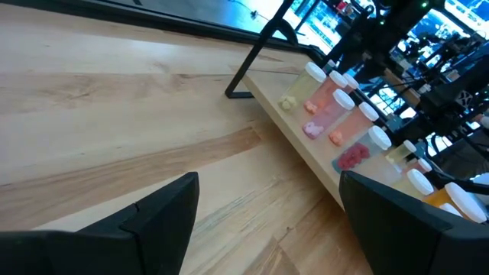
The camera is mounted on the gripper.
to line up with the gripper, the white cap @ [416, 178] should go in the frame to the left.
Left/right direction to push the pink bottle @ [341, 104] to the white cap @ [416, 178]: right.
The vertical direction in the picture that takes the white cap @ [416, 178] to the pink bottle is up.
